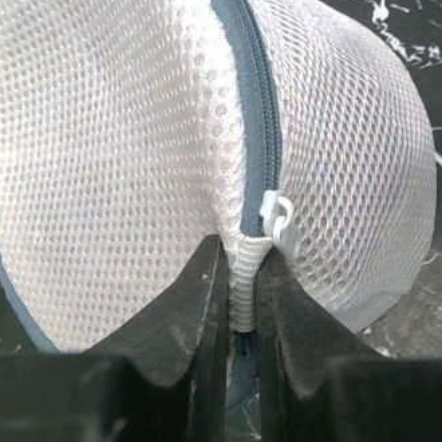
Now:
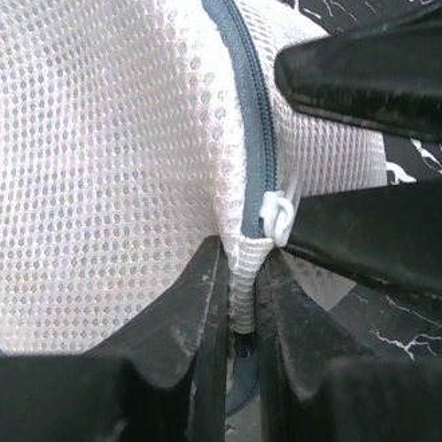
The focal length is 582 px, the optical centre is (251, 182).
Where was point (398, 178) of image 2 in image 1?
out of view
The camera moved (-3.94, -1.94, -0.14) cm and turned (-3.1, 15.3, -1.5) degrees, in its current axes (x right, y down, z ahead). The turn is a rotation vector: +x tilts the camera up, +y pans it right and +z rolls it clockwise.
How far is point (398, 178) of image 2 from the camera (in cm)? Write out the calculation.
In image 1: out of view, so can't triangulate
Estimated depth: about 35.1 cm
